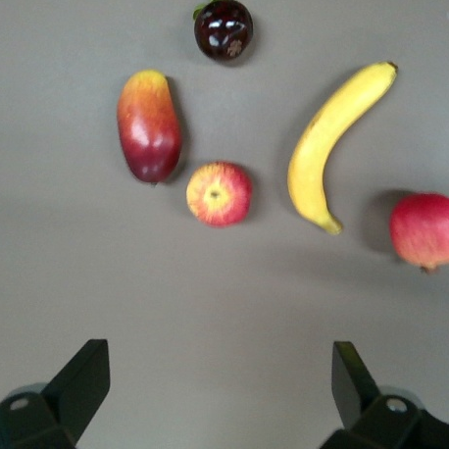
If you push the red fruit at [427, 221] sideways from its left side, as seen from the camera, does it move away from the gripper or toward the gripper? Away from the gripper
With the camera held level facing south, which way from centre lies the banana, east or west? West
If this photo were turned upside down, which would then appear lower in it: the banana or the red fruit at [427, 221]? The banana
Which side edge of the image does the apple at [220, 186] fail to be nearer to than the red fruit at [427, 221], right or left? Right
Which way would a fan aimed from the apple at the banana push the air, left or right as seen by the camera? Right
